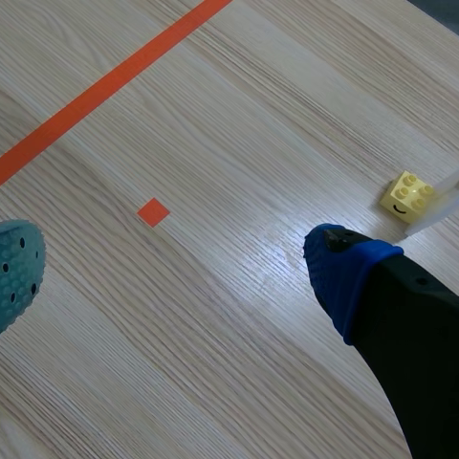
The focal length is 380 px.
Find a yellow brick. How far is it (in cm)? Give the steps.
Pixel: (408, 195)
Edge pixels: (396, 215), (419, 180)
Size in the image = sqrt((419 - 396)**2 + (215 - 180)**2) = 42 px
Actual size ~ 3.8 cm
Distance = focal length * actual size / size in the image = 380 * 3.8 / 42 = 34.4 cm
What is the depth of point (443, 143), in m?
0.381
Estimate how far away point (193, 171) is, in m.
0.332
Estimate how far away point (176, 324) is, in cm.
28.7
